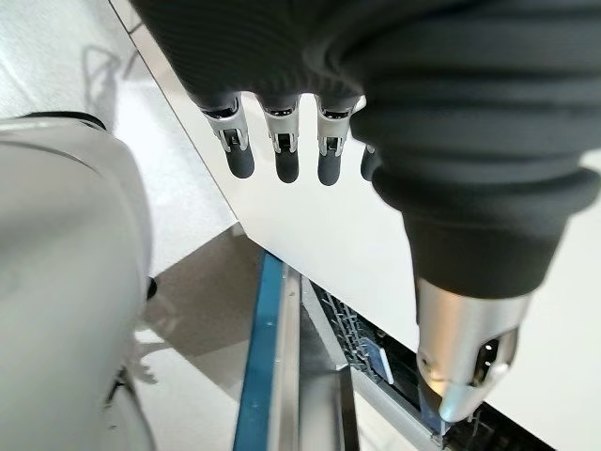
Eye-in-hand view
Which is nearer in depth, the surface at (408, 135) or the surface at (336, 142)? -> surface at (408, 135)
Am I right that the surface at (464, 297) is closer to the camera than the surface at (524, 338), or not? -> Yes.
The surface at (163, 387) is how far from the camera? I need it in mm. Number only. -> 772
